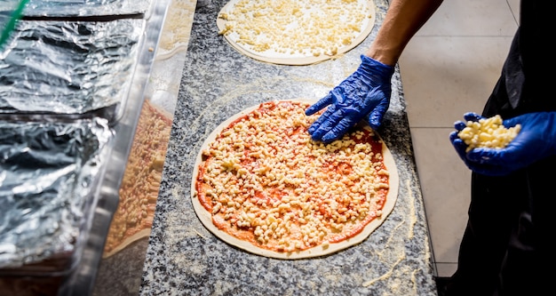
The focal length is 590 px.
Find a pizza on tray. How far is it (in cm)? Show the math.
Location: (290, 183)
Endpoints: (193, 174), (395, 194)
Apparent span = √((395 − 193)² + (194 − 174)²) = 203 px
Real span ≈ 35.5 cm
Distance = focal length × real span ÷ apparent span = 590 × 35.5 ÷ 203 = 103.2 cm
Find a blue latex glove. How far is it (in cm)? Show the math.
Location: (353, 101)
Endpoints: (312, 137), (393, 67)
Apparent span = √((393 − 312)² + (137 − 67)²) = 107 px
Real span ≈ 20.4 cm
Distance = focal length × real span ÷ apparent span = 590 × 20.4 ÷ 107 = 112.5 cm
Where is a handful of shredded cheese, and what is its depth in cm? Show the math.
Location: (488, 133)
Endpoints: (457, 135), (520, 129)
Apparent span = √((520 − 457)² + (135 − 129)²) = 63 px
Real span ≈ 9.9 cm
Distance = focal length × real span ÷ apparent span = 590 × 9.9 ÷ 63 = 92.7 cm
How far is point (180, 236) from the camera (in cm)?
97.2
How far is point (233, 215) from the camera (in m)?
0.986
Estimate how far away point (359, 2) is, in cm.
139.3
